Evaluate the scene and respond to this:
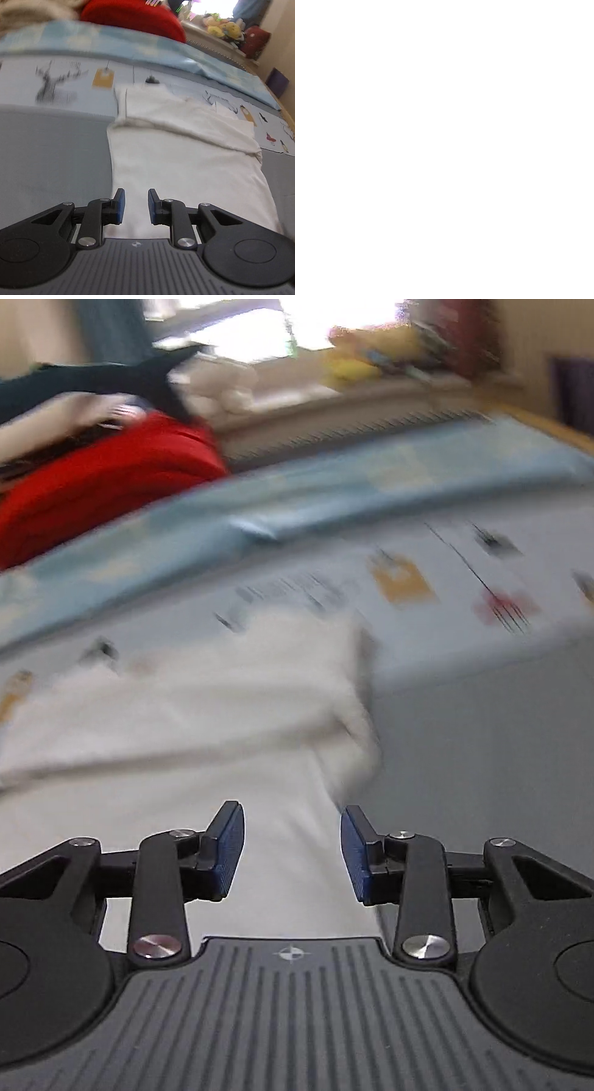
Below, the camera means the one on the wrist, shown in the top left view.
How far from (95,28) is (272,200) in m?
1.017

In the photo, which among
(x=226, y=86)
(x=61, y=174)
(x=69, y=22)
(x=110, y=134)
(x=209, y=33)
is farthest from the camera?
(x=209, y=33)

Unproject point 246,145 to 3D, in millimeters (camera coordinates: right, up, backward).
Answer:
(322, 8, -482)

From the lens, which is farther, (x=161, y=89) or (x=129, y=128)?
(x=161, y=89)

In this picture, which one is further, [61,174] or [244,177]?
[244,177]

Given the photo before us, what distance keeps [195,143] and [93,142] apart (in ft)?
0.794

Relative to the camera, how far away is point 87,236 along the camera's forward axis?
61 millimetres

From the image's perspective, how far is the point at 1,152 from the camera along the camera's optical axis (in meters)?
0.254

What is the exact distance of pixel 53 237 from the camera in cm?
5.5

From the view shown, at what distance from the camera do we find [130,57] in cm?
64.8

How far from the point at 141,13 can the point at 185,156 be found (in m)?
0.741

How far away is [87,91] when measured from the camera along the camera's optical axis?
438 mm

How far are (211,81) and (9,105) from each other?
837 millimetres

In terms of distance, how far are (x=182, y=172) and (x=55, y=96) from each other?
37.2cm

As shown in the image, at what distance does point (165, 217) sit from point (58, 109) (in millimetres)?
380

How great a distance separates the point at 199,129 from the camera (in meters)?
0.432

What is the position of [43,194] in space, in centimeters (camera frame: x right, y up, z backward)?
(-17.7, -7.9, -24.3)

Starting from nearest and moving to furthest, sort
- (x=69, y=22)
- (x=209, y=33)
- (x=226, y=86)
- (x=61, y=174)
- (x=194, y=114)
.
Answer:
1. (x=61, y=174)
2. (x=194, y=114)
3. (x=69, y=22)
4. (x=226, y=86)
5. (x=209, y=33)

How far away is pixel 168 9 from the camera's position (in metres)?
0.749

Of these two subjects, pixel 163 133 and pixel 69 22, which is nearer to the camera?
pixel 163 133

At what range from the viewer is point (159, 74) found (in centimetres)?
63.0

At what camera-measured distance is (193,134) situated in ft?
1.358

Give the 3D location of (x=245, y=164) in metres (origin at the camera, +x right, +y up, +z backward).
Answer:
(0.289, -0.048, -0.440)
